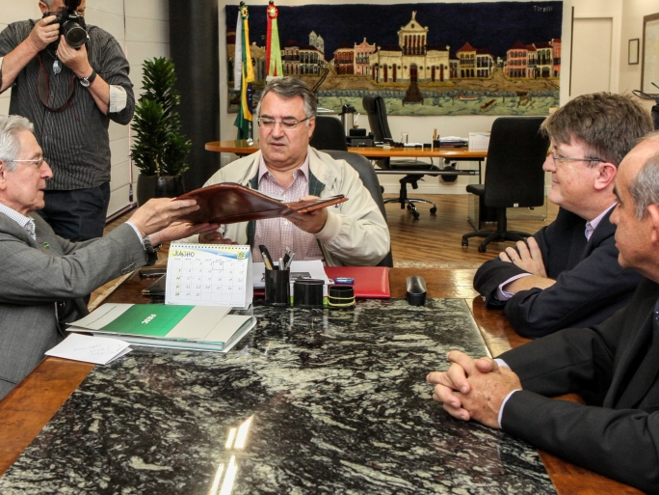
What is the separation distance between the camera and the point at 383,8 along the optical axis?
31.6 ft

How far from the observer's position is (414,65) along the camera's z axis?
977cm

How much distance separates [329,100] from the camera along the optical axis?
32.5ft

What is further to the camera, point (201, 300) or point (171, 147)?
point (171, 147)

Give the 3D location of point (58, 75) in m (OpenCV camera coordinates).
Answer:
(-1.17, -0.74, 3.39)

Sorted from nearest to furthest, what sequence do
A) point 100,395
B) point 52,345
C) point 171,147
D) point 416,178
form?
1. point 100,395
2. point 52,345
3. point 171,147
4. point 416,178

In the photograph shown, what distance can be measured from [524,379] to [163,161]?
5802mm

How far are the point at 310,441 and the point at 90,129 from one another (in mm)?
2554

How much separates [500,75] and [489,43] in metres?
0.40

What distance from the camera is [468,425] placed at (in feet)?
4.64

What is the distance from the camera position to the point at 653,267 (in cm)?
143

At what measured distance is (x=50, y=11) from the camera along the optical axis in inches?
135

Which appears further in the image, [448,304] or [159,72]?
[159,72]

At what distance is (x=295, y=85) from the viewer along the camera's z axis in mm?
2827

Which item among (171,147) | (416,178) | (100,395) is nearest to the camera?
(100,395)

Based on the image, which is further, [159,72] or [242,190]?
[159,72]

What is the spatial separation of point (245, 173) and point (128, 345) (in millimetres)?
1202

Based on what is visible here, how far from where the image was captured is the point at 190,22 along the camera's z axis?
8911 mm

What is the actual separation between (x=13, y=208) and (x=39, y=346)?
423mm

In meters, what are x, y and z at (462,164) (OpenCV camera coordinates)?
(1.65, -1.02, 9.84)

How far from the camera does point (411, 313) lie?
2123 mm

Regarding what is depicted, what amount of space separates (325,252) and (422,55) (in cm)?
742

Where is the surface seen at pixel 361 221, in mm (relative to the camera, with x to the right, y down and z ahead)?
(112, -90, 2762)
